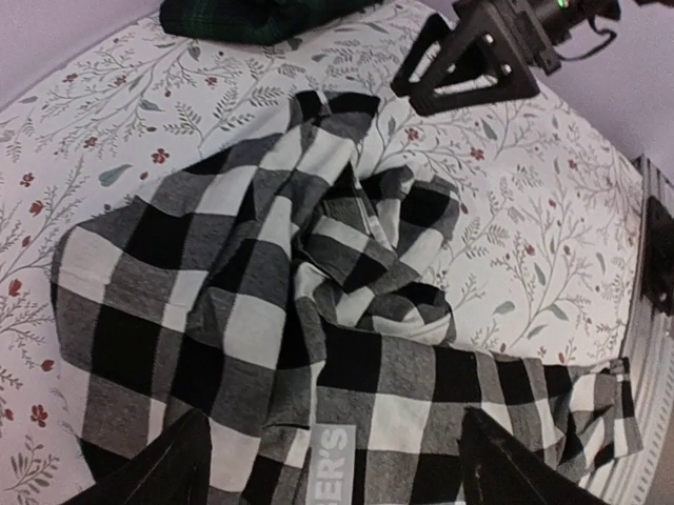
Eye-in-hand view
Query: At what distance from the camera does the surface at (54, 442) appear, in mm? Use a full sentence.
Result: The estimated depth of the surface at (54, 442) from the camera is 176 millimeters.
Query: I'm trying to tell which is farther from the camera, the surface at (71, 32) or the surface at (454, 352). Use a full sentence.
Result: For the surface at (71, 32) versus the surface at (454, 352), the deeper object is the surface at (71, 32).
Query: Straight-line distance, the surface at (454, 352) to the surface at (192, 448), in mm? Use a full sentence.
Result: The distance from the surface at (454, 352) to the surface at (192, 448) is 175 millimeters.
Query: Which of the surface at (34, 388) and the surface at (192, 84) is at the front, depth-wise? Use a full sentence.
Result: Measured from the camera, the closer of the surface at (34, 388) and the surface at (192, 84) is the surface at (34, 388).
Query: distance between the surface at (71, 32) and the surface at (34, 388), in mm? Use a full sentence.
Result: Taking depth into account, the surface at (71, 32) and the surface at (34, 388) are 411 millimeters apart.
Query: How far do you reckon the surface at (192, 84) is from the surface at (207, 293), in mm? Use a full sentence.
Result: The distance separating the surface at (192, 84) and the surface at (207, 293) is roughly 250 millimeters.
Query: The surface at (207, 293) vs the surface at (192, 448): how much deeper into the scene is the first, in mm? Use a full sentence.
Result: The surface at (207, 293) is more remote from the camera than the surface at (192, 448) by 109 millimeters.
